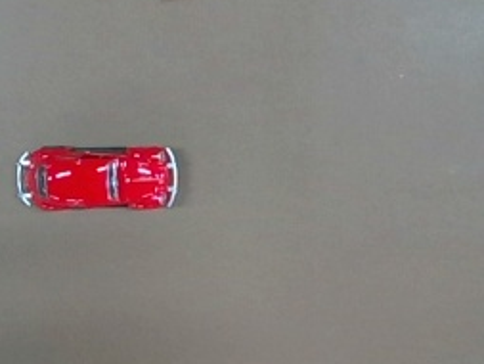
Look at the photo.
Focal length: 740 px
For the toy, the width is 4 cm.
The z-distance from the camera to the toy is 53 cm.
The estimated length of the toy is 12 cm.
